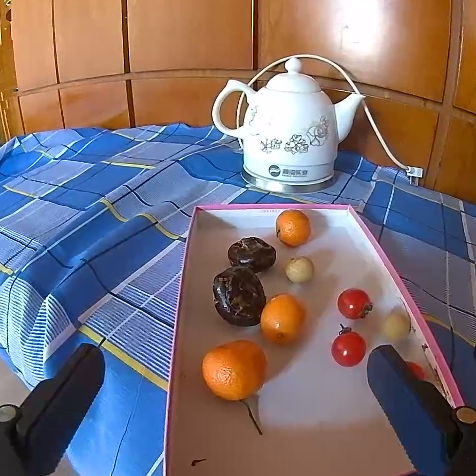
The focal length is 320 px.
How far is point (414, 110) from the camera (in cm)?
46.6
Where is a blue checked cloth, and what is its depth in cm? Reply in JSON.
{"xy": [59, 244], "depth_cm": 32.8}
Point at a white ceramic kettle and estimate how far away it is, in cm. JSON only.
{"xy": [293, 130], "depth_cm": 40.5}
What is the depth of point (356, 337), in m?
0.210
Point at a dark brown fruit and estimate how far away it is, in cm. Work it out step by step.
Location: (236, 288)
Edges: (236, 266), (242, 326)
Apparent span = sqrt((242 - 236)**2 + (326 - 266)**2) = 60 px
Real span ~ 4.6 cm
Depth = focal length * real span / apparent span = 320 * 4.6 / 60 = 24.5 cm
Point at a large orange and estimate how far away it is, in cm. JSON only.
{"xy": [233, 369], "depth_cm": 17.8}
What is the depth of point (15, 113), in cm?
108.2
